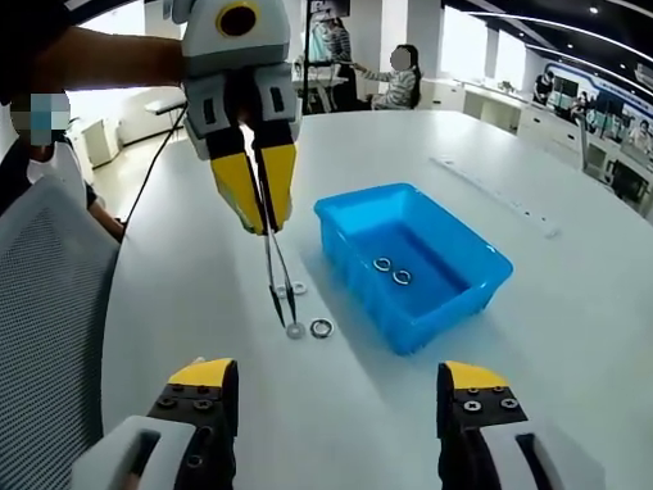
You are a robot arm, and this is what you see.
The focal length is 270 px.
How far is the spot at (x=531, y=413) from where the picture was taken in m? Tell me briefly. Estimated at 0.135 metres.
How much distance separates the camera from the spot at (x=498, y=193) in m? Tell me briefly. Estimated at 0.403 metres.
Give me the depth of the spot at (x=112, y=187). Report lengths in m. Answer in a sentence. The depth is 2.220 metres.
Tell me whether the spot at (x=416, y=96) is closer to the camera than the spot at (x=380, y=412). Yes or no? No
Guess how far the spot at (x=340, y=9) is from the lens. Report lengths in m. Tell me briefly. Around 1.313 metres.
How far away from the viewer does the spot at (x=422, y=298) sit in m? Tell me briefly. Close to 0.235 metres.
